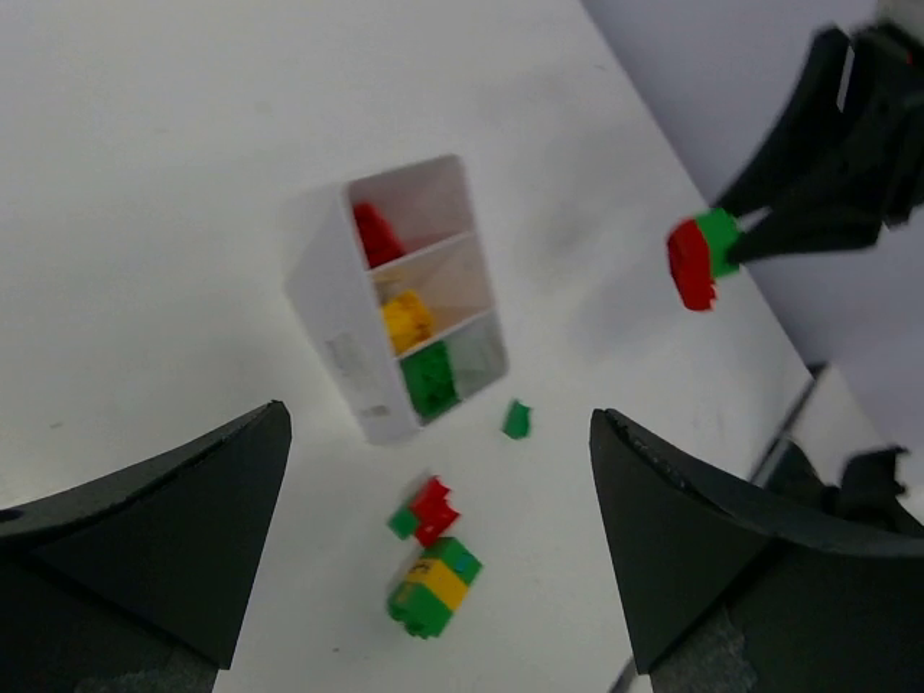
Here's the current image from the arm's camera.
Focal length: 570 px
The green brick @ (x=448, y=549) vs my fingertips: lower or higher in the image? lower
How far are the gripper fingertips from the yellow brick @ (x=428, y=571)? 265 millimeters
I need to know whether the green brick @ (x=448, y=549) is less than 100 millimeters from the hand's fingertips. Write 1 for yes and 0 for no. 0
